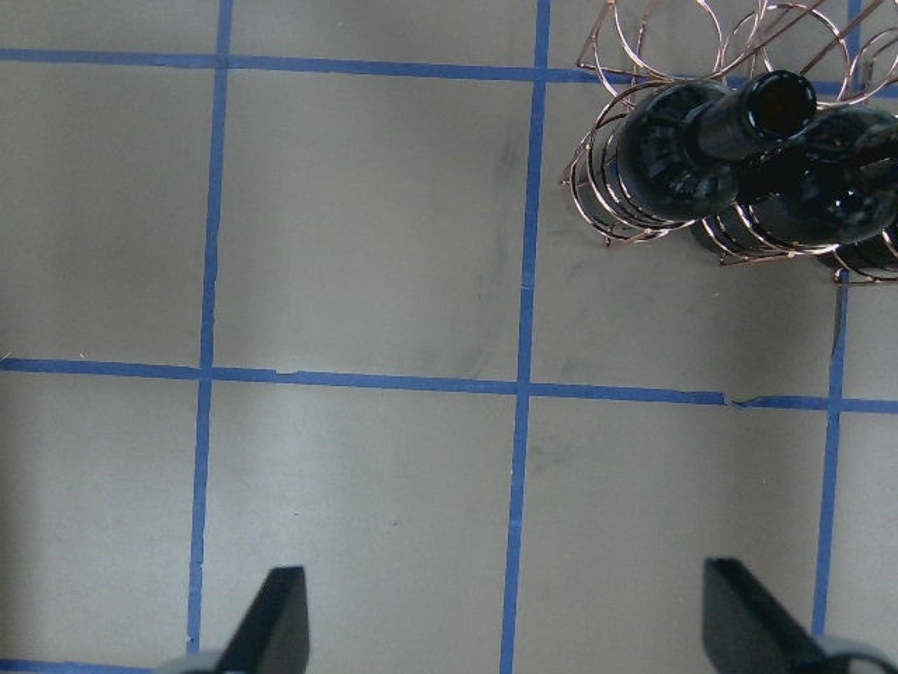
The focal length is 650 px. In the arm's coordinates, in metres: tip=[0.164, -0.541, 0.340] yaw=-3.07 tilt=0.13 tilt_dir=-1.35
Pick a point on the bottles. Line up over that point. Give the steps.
Bottles: pixel (688, 141)
Spot straight below the gripper: (479, 429)
Gap right in the picture ≈ 0.097 m
Gap up in the picture ≈ 0.154 m
Picture right, in the arm's axes = (cos(yaw), sin(yaw)) = (cos(-3.07), sin(-3.07)) = (-0.997, -0.072)
Picture up, in the arm's axes = (-sin(yaw), cos(yaw)) = (0.072, -0.997)
Move = gap right · picture right + gap up · picture up = 0.097 · (-0.997, -0.072) + 0.154 · (0.072, -0.997) = (-0.086, -0.161) m
Goal = tip + move = (0.164, -0.541) + (-0.086, -0.161) = (0.078, -0.702) m
Distance to move = √((-0.086)² + (-0.161)²) = 0.183 m
Lined up before the move (within 0.02 m)? 0.183 ≥ 0.02, so no
